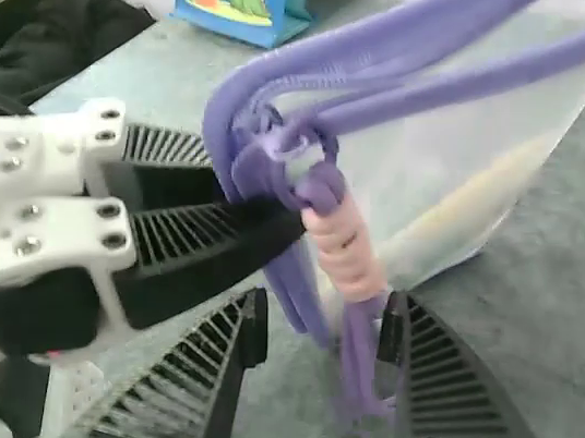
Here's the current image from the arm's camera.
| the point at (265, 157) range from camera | 14.4 cm |
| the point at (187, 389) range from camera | 9.5 cm |
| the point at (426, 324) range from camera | 11.9 cm |
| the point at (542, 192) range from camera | 33.2 cm |
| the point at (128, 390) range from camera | 9.3 cm |
